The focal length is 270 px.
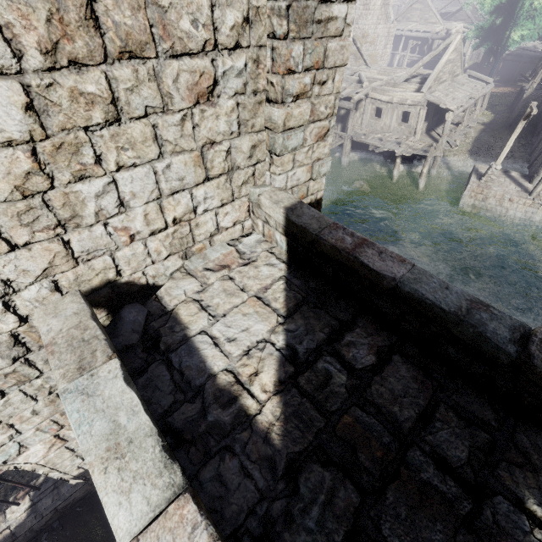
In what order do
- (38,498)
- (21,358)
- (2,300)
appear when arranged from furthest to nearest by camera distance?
(38,498)
(21,358)
(2,300)

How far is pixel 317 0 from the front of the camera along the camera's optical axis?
123 inches

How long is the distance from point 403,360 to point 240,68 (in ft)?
13.2

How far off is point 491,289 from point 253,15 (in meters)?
16.0

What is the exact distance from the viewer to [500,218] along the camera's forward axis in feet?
59.5

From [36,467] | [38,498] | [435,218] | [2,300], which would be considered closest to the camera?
[2,300]

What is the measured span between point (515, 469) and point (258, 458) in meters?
2.35

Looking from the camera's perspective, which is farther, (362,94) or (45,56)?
(362,94)

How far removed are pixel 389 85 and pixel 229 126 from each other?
2705cm

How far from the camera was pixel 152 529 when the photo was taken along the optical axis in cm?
166

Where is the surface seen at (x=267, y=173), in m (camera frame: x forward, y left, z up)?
(4.48, 0.06, 1.62)

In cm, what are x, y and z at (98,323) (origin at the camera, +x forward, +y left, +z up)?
(277, 176, -53)

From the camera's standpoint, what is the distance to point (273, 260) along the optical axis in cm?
444

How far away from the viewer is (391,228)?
17.9 m

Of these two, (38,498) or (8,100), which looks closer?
(8,100)

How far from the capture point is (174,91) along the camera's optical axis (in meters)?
2.94

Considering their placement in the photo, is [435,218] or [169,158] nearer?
[169,158]

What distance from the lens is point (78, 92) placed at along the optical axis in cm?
244

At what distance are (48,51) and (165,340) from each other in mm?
2949

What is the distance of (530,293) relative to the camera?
13.4 metres

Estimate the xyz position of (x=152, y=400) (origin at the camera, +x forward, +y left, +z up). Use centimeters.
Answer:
(289, 126, -138)

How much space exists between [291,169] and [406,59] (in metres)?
44.4

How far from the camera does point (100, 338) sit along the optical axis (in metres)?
2.60
